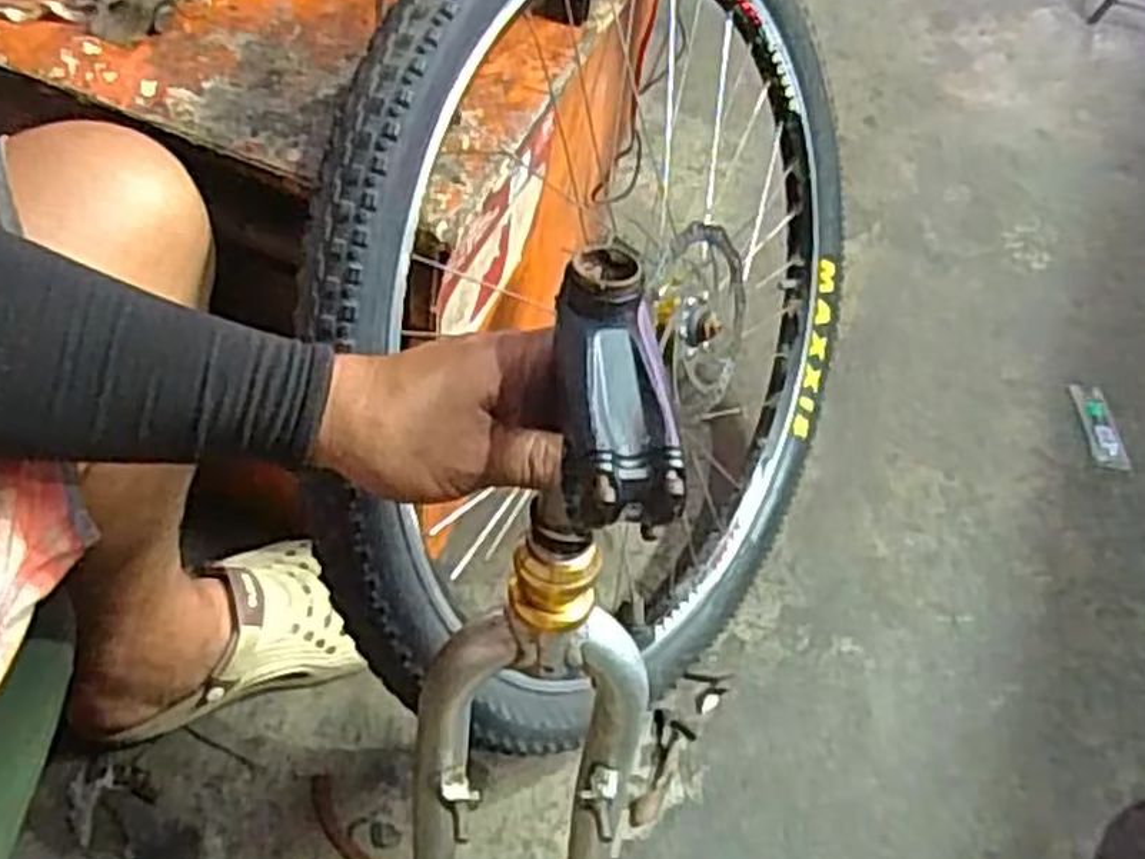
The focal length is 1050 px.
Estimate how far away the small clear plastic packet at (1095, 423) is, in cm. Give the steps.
Endpoints: (1084, 386), (1114, 471)
True span ≈ 9.8 cm
Apparent span = √((1114 − 1084)² + (471 − 386)²) = 90 px
Depth = focal length × true span ÷ apparent span = 1050 × 9.8 ÷ 90 = 114.3 cm
